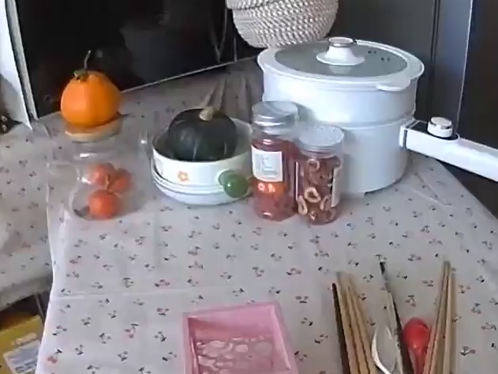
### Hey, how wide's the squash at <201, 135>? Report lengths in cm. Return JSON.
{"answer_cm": 10.4}

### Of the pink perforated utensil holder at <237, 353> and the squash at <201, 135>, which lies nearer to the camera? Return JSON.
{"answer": "pink perforated utensil holder"}

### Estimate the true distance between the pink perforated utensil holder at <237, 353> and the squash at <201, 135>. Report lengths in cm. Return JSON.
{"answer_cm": 34.9}

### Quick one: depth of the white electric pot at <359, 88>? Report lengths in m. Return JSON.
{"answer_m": 0.570}

